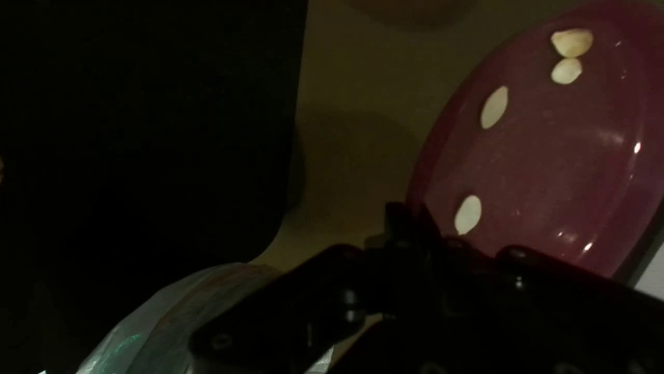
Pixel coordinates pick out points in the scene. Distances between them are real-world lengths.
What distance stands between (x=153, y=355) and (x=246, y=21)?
0.417 meters

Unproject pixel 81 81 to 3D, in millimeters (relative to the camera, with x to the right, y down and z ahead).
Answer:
(-256, -108, 386)

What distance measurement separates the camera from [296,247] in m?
0.818

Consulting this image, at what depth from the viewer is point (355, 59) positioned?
599 mm

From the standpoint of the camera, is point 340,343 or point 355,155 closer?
point 340,343

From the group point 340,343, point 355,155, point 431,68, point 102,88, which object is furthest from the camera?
point 355,155

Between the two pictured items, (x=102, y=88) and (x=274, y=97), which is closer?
(x=102, y=88)

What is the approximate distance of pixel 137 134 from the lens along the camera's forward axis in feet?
1.493

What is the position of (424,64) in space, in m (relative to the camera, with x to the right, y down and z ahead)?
(0.135, -0.186, 0.571)

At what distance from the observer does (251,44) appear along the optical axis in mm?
533

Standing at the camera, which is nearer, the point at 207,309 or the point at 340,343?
the point at 340,343

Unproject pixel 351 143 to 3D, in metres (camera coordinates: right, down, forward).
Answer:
(0.031, -0.079, 0.664)

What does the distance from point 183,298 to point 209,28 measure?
33.2 cm

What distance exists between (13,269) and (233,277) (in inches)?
10.09

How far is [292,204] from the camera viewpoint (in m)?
0.772

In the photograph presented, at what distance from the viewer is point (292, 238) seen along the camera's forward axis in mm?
810

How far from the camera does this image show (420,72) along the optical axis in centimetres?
57.8

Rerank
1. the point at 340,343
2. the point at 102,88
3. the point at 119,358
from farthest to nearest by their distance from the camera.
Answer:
the point at 102,88
the point at 119,358
the point at 340,343

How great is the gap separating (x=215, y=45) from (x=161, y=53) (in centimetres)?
7.3

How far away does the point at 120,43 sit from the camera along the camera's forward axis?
1.310ft

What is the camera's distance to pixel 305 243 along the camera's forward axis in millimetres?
804

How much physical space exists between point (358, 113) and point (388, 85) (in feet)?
0.219

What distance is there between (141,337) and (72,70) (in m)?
0.269
